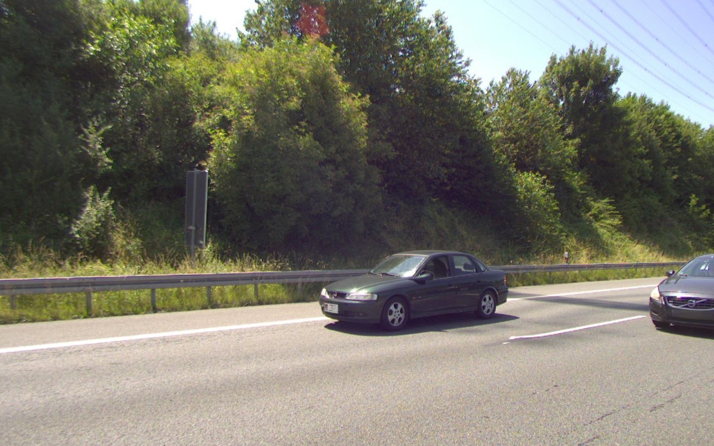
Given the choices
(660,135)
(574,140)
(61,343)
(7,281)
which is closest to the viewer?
(61,343)

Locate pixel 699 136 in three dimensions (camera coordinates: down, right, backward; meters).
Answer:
(-9.33, 38.64, -56.80)

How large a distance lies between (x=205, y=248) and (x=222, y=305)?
182 inches

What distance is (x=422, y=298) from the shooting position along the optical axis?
933 centimetres

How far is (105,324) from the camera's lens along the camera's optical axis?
953 cm

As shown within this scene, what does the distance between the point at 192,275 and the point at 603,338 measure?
901cm

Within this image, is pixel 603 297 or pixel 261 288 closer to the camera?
pixel 261 288

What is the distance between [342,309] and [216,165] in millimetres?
9712

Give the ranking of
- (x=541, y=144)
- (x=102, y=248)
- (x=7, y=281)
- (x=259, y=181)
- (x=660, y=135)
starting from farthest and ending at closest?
(x=660, y=135) > (x=541, y=144) > (x=259, y=181) > (x=102, y=248) > (x=7, y=281)

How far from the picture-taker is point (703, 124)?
5778 cm

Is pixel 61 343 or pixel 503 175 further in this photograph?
pixel 503 175

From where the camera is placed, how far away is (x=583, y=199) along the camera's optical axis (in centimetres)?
3832

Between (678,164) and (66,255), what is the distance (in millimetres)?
56829

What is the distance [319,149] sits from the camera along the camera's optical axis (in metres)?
17.1

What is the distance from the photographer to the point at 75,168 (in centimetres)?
1558

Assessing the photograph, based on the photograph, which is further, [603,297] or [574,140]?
[574,140]

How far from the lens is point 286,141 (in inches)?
653

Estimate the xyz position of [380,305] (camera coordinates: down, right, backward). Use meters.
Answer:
(1.39, 0.42, -8.79)

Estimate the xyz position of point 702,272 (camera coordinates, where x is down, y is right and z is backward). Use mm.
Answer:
(1038, 7509, -10825)

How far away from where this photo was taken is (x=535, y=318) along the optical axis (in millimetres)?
10539

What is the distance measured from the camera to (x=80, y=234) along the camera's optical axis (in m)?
13.7

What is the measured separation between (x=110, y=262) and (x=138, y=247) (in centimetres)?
125

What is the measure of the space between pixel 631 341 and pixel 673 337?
1.06 meters
